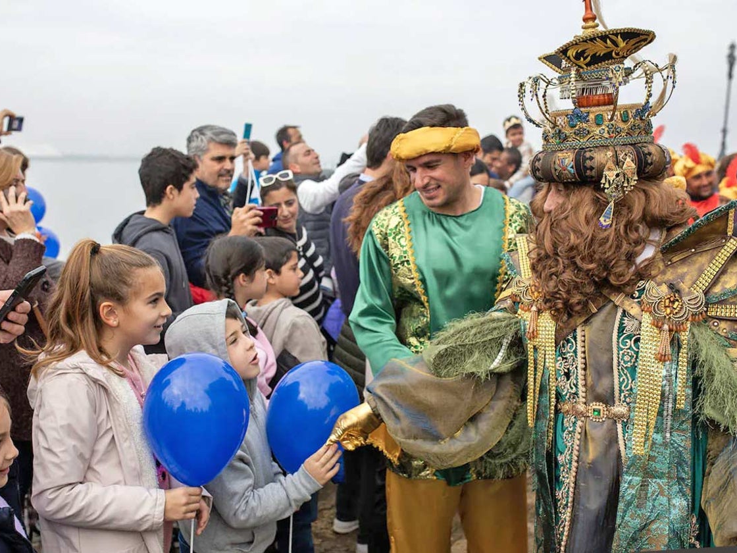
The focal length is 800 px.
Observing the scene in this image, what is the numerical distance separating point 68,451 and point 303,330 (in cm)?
170

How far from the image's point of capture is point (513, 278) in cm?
247

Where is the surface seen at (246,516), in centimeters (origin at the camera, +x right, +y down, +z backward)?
(-40, 78, -261)

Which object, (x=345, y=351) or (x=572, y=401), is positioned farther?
(x=345, y=351)

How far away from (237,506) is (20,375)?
112 cm

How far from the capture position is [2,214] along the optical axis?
3.23 metres

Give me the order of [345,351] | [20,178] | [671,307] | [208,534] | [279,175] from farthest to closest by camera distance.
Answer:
1. [279,175]
2. [345,351]
3. [20,178]
4. [208,534]
5. [671,307]

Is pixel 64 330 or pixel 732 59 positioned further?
pixel 732 59

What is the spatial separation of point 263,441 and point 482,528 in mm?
851

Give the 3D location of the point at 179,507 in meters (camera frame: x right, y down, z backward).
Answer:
(-0.55, 0.68, -2.34)

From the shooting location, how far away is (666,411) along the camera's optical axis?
2.12 metres

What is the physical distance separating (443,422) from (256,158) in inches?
270

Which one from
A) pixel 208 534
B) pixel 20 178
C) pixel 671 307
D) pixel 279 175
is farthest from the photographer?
pixel 279 175

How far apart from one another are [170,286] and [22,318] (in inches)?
48.8

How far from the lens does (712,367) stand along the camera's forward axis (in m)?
2.03

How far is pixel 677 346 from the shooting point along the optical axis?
6.96 ft

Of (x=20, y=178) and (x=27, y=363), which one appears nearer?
(x=27, y=363)

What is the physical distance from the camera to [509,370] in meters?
2.40

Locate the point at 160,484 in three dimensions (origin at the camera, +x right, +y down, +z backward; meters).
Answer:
(-0.66, 0.66, -2.54)

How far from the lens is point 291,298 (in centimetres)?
465

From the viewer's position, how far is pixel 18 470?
303 centimetres

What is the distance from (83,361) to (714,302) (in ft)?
5.84

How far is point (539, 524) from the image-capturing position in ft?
8.04
